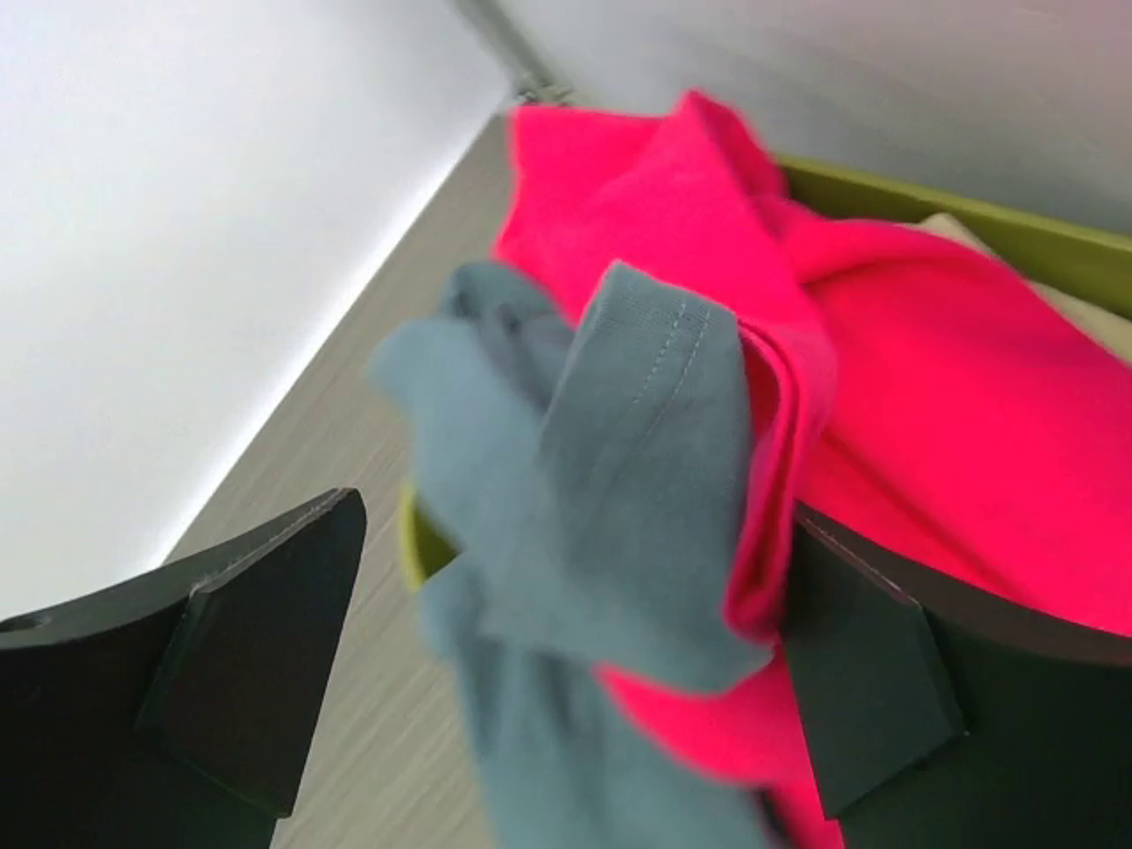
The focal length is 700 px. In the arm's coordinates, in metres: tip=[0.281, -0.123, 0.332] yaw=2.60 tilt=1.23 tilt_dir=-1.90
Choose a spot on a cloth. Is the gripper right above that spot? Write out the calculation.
Cloth: pixel (890, 336)
Where the gripper would land: (702, 553)
Offset right in the image ≈ 0.065 m
Offset up in the image ≈ 0.065 m
Image right, in the arm's axes = (cos(yaw), sin(yaw)) = (cos(2.60), sin(2.60)) = (-0.857, 0.516)
Image up, in the arm's axes = (-sin(yaw), cos(yaw)) = (-0.516, -0.857)
Move = offset right × image right + offset up × image up = 0.065 × (-0.857, 0.516) + 0.065 × (-0.516, -0.857) = (-0.089, -0.022) m
Goal = tip + move = (0.281, -0.123) + (-0.089, -0.022) = (0.192, -0.145) m
Distance to move = √((-0.089)² + (-0.022)²) = 0.092 m
Lined up (within 0.02 m)? 0.092 ≥ 0.02, so no
